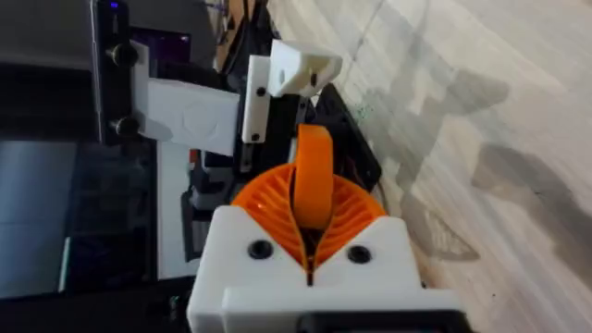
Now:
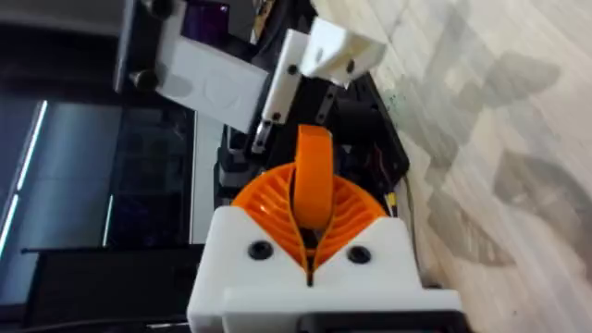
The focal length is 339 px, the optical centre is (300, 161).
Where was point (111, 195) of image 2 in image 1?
[67, 238]
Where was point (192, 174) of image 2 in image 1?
[157, 208]
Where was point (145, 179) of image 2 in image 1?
[105, 217]
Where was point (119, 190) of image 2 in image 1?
[76, 231]
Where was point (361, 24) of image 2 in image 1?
[325, 45]
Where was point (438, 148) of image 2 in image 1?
[407, 153]
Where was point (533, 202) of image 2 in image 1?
[498, 192]
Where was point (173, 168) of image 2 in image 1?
[135, 203]
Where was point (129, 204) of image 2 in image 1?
[87, 245]
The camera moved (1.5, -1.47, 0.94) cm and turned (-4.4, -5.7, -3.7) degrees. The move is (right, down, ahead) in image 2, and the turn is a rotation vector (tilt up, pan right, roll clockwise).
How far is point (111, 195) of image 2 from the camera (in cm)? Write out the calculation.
Match in image 1: (67, 238)
Lens distortion: small
With the camera's turn undone = (67, 238) rotated by (4.4, 5.7, 3.7) degrees = (113, 194)
Disparity in x = 113 − 111 = 2 px, too small to triangulate
Depth by eye ≈ 329.6 cm
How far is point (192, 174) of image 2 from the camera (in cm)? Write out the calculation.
Match in image 1: (157, 208)
Lens distortion: small
With the camera's turn undone = (157, 208) rotated by (4.4, 5.7, 3.7) degrees = (194, 173)
Disparity in x = 194 − 192 = 2 px, too small to triangulate
Depth by eye ≈ 328.5 cm
